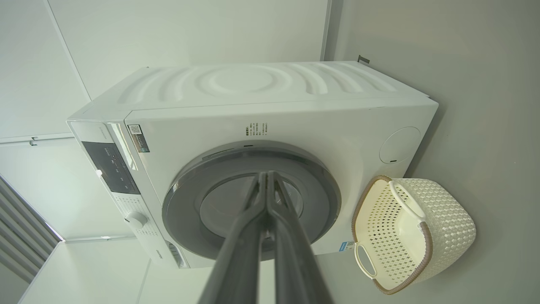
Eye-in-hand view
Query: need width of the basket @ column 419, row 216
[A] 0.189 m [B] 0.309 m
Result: B
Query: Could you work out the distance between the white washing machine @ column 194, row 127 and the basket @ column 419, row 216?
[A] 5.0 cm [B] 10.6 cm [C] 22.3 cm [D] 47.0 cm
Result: D
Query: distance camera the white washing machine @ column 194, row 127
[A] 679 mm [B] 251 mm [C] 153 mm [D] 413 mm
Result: D
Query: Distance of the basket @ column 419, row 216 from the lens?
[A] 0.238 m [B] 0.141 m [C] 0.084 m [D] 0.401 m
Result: D
